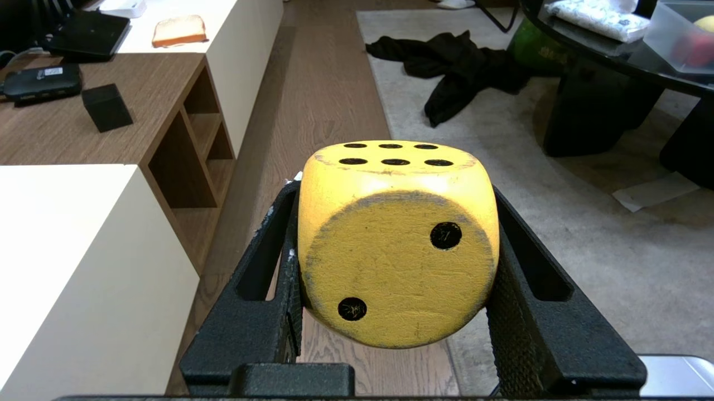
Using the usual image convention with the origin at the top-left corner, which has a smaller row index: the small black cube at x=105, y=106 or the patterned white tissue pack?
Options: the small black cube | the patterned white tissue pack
the patterned white tissue pack
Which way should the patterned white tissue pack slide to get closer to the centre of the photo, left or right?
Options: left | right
left
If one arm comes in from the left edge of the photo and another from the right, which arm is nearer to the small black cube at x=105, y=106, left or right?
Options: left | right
left
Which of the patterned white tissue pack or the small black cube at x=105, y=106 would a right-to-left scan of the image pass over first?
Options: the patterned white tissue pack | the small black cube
the patterned white tissue pack
